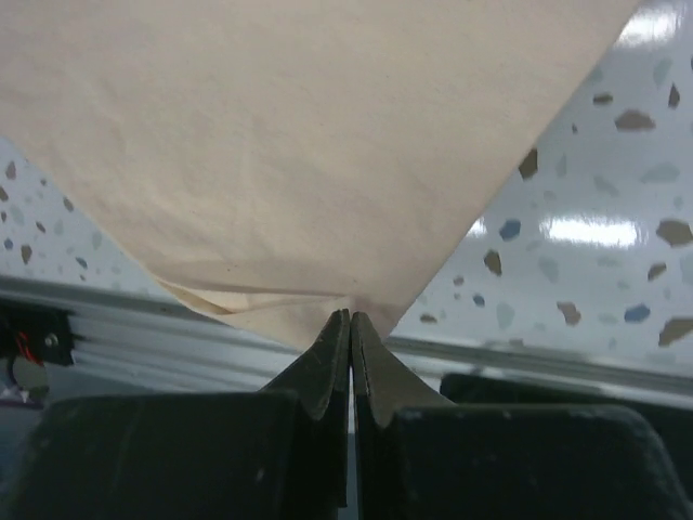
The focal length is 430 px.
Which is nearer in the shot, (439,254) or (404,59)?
(404,59)

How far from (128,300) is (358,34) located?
338 mm

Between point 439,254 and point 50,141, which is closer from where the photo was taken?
point 439,254

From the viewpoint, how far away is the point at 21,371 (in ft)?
1.64

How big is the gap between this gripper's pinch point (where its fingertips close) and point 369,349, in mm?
47

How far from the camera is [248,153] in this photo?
0.29 metres

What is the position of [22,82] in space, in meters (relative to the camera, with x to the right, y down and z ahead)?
(-0.270, -0.149, 0.341)

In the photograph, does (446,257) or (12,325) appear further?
(12,325)

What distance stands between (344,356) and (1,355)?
0.56 meters

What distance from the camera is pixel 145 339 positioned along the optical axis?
1.439 ft

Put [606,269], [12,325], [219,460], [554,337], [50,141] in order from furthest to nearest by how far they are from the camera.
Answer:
[12,325], [50,141], [554,337], [606,269], [219,460]

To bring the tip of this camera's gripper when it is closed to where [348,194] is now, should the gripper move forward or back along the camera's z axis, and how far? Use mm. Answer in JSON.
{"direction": "forward", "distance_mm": 126}

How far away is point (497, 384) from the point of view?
326mm

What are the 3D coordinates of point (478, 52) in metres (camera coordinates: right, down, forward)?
(0.073, -0.126, 0.250)

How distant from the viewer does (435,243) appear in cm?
28.2

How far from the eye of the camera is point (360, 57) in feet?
0.87

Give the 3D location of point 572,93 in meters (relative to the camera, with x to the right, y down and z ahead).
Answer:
(0.128, -0.102, 0.249)

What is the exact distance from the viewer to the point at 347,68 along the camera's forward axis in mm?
268

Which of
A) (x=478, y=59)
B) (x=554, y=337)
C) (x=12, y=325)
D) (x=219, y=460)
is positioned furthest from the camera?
(x=12, y=325)

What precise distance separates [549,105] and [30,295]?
0.55m

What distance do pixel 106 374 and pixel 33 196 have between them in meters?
0.20

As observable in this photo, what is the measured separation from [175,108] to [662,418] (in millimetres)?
408

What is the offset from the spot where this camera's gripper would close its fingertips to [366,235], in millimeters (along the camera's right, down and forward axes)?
(9, -38, 127)

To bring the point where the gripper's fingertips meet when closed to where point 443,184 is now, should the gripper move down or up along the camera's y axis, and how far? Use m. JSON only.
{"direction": "up", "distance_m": 0.070}

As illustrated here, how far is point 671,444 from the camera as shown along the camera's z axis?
297mm

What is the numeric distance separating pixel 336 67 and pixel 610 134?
0.568ft

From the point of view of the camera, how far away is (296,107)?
28.1 cm
